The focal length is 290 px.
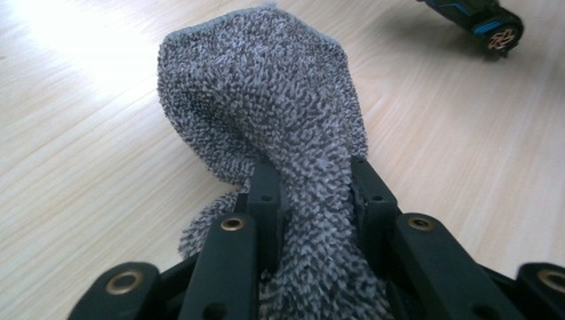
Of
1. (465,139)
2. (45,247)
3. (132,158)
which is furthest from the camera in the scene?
(465,139)

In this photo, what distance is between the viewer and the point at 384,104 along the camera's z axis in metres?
0.208

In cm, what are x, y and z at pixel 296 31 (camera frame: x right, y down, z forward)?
(0.5, -5.0, 11.2)

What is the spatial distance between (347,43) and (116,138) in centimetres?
19.2

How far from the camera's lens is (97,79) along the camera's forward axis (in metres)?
0.207

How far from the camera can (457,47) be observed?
0.825ft

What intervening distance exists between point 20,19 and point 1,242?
0.204 m

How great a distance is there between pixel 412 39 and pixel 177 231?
24.6cm

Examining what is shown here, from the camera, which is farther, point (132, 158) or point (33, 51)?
point (33, 51)

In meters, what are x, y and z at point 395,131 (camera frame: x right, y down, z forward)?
(0.075, -0.020, 0.194)

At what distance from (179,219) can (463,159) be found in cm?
17.6

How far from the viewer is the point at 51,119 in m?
0.185

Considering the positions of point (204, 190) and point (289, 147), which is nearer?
point (289, 147)

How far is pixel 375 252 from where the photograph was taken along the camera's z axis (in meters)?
0.078

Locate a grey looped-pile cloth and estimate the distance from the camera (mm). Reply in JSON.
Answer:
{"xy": [267, 114], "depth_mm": 93}

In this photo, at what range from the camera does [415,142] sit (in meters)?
0.190

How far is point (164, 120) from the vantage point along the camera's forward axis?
189 millimetres

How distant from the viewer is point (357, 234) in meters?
0.081
